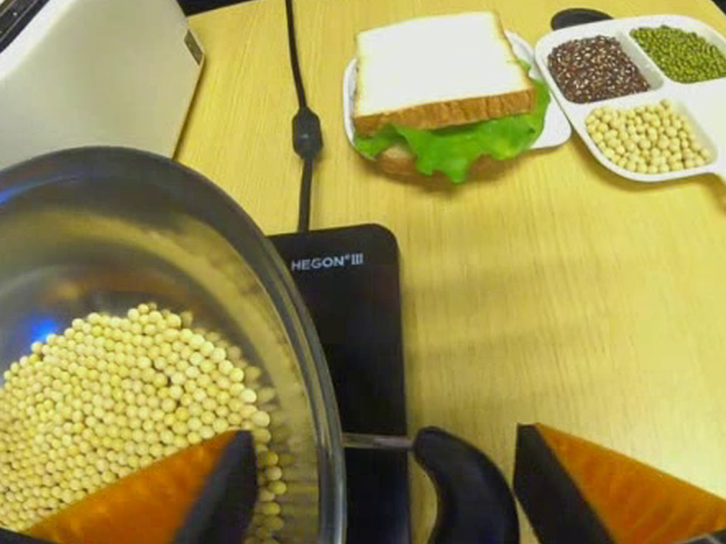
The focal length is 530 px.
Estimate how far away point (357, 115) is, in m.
0.288
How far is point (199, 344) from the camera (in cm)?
18.8
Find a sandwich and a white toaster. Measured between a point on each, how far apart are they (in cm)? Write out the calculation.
Sandwich: pixel (449, 102), depth ≈ 27.1 cm
White toaster: pixel (63, 73), depth ≈ 24.8 cm
Offset in the image plane ≈ 21.2 cm
Depth offset = 27.1 - 24.8 = 2.3 cm
Distance = √(offset in the image plane² + depth offset²) = √(21.2² + 2.3²) = 21.3 cm
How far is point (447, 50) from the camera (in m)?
0.308
